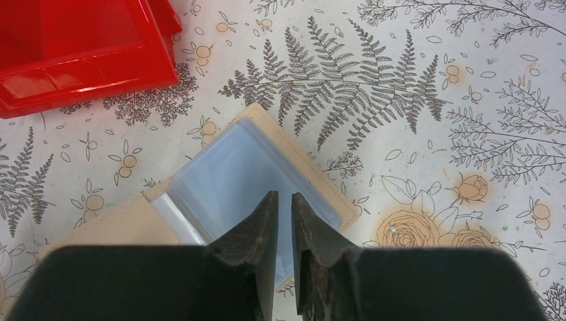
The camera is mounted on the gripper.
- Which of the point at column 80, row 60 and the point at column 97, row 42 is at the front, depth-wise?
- the point at column 80, row 60
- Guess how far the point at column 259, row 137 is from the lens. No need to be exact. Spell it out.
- two hundred millimetres
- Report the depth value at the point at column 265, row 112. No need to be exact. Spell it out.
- two hundred five millimetres
